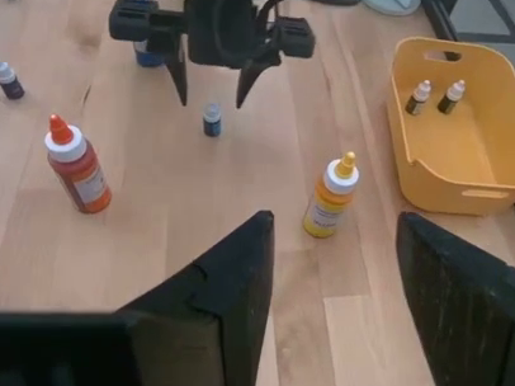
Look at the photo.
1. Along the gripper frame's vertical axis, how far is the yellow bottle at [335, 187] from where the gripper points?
80 mm down.
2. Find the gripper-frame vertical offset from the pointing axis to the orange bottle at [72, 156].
51 mm down.
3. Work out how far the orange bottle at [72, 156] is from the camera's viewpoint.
About 321 mm.
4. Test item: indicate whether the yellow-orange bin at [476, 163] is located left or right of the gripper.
Right.
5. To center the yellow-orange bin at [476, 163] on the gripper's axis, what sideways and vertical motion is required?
207 mm right, 114 mm down.
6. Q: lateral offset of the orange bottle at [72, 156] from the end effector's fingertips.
184 mm left.
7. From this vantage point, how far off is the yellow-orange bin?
About 490 mm.
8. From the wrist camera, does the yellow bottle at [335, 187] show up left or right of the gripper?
Right.
